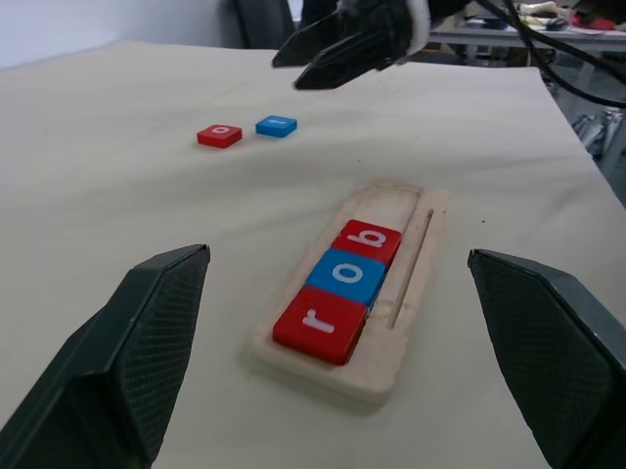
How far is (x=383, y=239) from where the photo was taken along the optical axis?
0.214 meters

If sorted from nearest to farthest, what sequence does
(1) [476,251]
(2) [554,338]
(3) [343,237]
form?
(2) [554,338]
(1) [476,251]
(3) [343,237]

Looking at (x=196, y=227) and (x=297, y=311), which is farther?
(x=196, y=227)

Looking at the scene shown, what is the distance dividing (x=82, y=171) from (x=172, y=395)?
30.2cm

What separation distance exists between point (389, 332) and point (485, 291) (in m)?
0.078

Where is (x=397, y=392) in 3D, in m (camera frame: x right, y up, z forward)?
(0.035, -0.065, 0.159)

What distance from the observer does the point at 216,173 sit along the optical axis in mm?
320

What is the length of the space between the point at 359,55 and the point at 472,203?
132mm

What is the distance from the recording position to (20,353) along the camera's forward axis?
0.170m

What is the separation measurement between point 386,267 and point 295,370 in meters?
0.072

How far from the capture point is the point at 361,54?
0.254m

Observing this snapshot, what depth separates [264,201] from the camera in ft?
0.929

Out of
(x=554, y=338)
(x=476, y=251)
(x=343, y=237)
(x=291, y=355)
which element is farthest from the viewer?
(x=343, y=237)

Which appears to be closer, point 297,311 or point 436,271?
point 297,311

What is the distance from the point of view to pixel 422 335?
0.616 ft

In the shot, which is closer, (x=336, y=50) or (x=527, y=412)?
(x=527, y=412)

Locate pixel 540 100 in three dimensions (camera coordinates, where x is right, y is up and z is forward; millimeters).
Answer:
(307, 186, 514)

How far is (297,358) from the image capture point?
0.159 meters

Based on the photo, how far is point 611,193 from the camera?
300 millimetres

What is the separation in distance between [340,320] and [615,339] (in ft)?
0.359

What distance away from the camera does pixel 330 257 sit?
0.657 feet

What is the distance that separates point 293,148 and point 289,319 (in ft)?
0.774

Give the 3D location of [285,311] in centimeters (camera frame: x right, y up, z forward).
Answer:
(-1.2, -3.2, 16.9)
